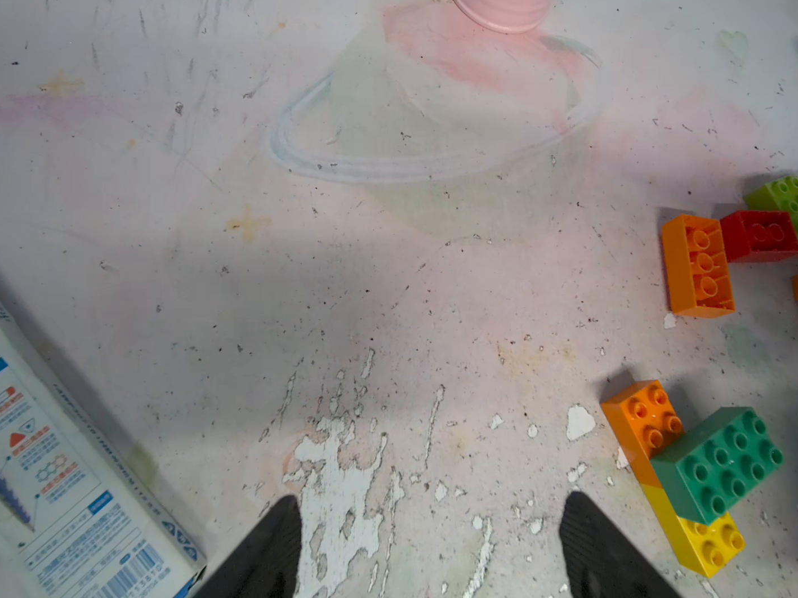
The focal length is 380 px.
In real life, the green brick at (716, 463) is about 7 cm long.
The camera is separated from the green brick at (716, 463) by 20 cm.
